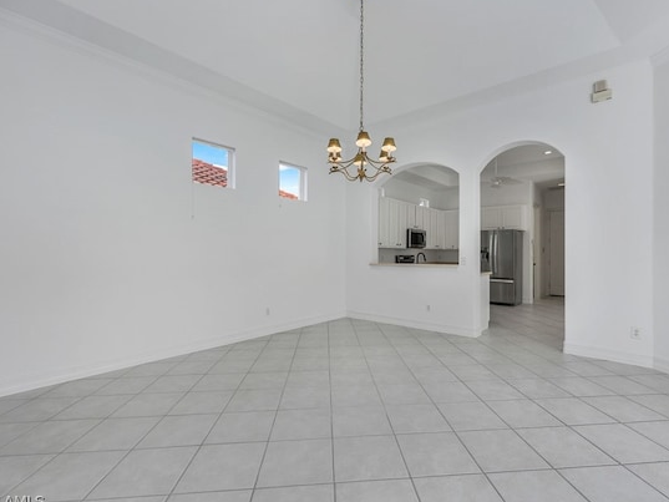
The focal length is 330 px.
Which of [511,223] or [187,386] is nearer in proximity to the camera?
[187,386]

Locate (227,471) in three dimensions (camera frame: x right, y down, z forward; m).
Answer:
(-0.59, 1.23, 1.90)

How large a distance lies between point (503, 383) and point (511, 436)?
38.1 inches

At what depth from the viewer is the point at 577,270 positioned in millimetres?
3768

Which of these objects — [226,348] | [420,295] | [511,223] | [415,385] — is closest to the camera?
[415,385]

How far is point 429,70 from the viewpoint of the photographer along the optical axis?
13.7ft

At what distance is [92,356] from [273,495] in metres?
2.81

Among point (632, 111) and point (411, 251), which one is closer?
point (632, 111)

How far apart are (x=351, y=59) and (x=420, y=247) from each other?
14.4 feet

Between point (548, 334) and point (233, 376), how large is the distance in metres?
4.37

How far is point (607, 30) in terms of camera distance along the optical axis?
3.09 m

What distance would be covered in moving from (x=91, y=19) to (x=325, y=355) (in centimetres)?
398

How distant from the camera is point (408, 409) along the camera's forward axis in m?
2.55

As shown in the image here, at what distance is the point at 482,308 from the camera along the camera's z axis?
4.95m

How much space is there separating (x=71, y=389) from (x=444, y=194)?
8.87m

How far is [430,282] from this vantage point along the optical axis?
5.13 meters

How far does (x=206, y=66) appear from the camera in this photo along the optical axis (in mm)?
3823

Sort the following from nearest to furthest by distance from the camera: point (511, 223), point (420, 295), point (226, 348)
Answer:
1. point (226, 348)
2. point (420, 295)
3. point (511, 223)

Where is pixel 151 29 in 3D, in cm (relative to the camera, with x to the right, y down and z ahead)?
(-175, -214, 337)

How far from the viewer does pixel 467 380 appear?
10.1 ft

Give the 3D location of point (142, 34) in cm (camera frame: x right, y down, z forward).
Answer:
(-183, -208, 336)

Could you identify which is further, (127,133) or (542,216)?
(542,216)

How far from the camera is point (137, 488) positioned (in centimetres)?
179
